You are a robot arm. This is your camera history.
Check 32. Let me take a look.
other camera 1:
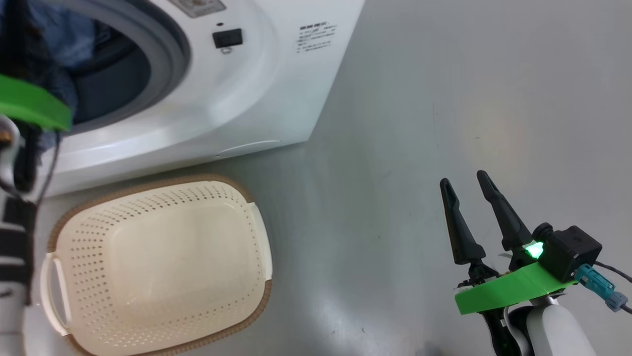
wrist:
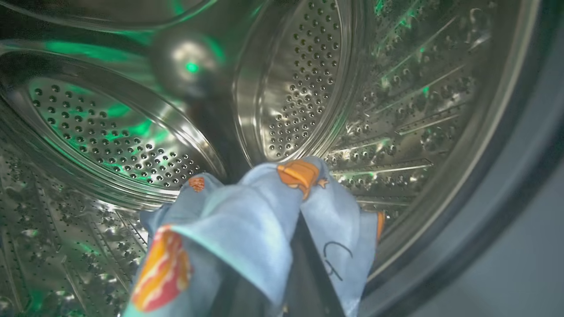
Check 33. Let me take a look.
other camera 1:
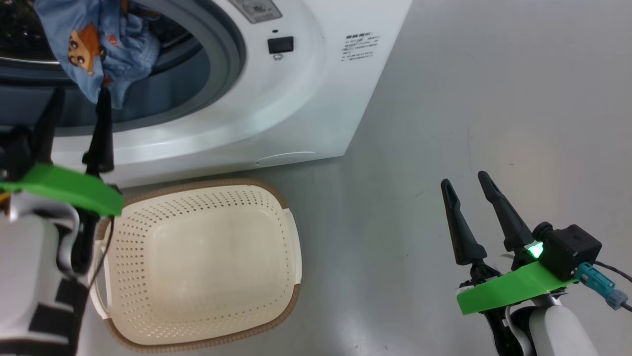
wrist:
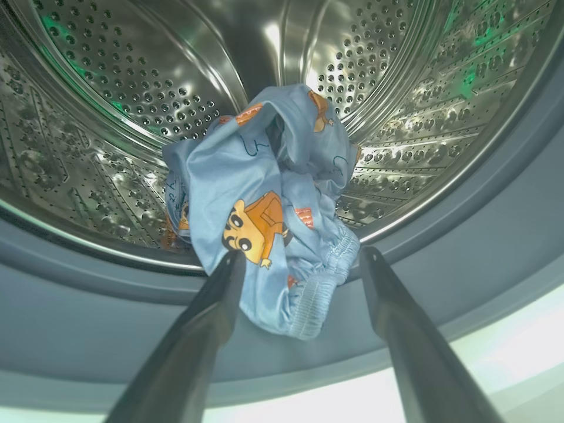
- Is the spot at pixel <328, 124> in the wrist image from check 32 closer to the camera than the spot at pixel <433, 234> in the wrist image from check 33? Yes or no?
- no
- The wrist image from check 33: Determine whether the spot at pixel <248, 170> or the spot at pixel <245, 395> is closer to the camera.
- the spot at pixel <245, 395>
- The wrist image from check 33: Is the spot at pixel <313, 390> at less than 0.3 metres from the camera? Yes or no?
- yes
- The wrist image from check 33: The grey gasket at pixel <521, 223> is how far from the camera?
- 0.128 metres
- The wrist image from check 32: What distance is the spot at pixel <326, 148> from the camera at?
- 0.330 metres
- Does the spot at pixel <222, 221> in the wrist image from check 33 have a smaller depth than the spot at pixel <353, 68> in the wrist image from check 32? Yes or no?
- yes
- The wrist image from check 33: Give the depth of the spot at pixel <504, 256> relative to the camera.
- 0.130 metres
